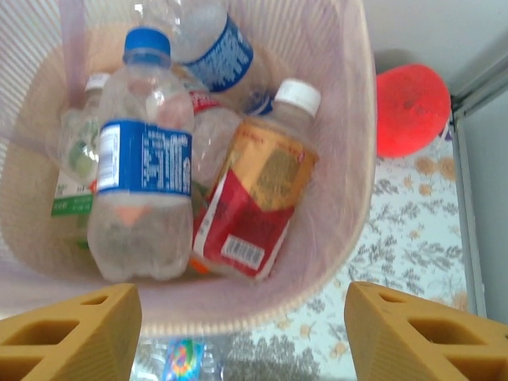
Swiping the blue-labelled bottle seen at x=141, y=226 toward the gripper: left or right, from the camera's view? right
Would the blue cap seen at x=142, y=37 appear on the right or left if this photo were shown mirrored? right
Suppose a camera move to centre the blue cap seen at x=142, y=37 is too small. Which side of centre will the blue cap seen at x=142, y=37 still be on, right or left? left
